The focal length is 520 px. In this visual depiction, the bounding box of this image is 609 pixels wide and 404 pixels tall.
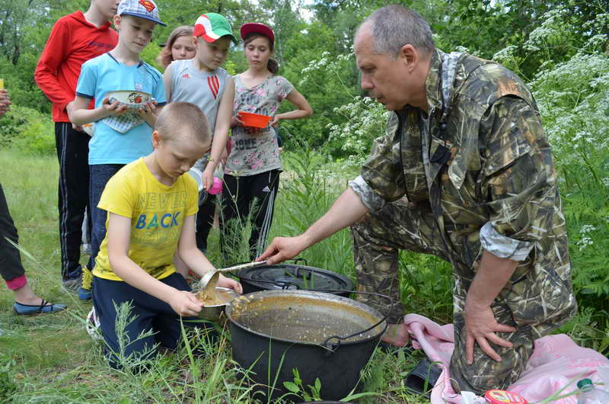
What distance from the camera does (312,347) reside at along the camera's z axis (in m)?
2.10

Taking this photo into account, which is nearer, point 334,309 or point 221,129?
point 334,309

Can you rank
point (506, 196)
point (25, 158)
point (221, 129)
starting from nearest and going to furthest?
point (506, 196)
point (221, 129)
point (25, 158)

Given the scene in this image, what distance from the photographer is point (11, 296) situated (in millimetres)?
3602

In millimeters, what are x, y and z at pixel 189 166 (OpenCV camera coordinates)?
(-598, -185, 2695)

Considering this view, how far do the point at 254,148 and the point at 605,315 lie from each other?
282cm

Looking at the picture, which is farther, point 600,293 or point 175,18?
point 175,18

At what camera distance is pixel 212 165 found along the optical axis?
380 cm

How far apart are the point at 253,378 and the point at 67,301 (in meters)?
1.98

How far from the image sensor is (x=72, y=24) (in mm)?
3594

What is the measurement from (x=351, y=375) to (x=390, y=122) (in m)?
1.36

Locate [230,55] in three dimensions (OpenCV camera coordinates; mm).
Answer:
(-3990, -7878, 27750)

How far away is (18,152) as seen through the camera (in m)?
14.8

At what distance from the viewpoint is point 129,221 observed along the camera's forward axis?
2.59 meters

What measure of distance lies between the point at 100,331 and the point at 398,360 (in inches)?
63.0

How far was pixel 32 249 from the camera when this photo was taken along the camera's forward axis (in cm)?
487

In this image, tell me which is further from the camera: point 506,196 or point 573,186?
point 573,186

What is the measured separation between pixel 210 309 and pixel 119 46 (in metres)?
1.94

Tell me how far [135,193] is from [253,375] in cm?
108

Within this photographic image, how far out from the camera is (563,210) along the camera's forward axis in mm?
2836

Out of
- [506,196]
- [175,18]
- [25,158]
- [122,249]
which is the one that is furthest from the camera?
[175,18]

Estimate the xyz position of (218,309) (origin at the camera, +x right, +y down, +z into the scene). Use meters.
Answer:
(-0.41, 0.51, 2.46)

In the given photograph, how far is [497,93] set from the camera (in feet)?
7.07
